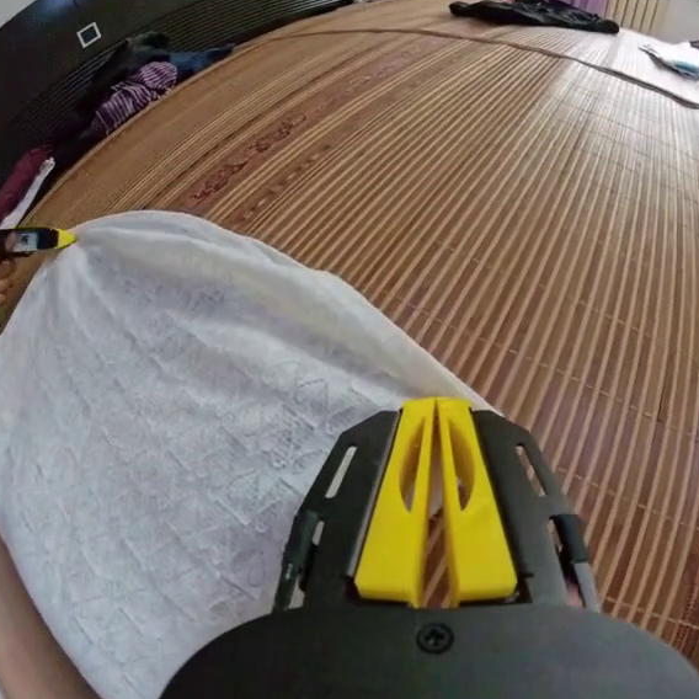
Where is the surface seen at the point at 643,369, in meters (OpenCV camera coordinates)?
(0.205, 0.013, 0.185)

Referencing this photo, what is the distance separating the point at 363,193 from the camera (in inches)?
13.33

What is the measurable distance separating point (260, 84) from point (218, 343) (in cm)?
66.6

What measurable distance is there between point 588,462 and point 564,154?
35.5 cm

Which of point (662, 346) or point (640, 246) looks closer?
point (662, 346)

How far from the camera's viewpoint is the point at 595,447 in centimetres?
17.2

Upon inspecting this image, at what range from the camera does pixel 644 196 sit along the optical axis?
0.26m

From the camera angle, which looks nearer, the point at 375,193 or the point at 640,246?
the point at 640,246

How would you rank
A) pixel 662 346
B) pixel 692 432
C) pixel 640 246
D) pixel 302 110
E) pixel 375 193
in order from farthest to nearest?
pixel 302 110, pixel 375 193, pixel 640 246, pixel 662 346, pixel 692 432

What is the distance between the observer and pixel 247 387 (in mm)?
248

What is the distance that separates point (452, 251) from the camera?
276mm

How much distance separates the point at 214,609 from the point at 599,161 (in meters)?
0.56

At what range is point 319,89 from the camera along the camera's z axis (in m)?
0.53

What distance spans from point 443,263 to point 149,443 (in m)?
0.28

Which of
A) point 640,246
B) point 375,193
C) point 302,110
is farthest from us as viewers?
point 302,110

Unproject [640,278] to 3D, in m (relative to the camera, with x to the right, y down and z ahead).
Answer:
(0.242, -0.065, 0.220)

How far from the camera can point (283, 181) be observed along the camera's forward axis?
1.259 ft

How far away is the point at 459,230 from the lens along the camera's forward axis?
0.940 feet

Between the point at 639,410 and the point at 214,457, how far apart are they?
297 millimetres

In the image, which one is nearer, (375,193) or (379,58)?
(375,193)

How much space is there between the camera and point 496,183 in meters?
0.31

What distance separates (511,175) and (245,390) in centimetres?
32.7

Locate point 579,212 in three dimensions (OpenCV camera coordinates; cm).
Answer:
(21.4, -13.8, 26.9)
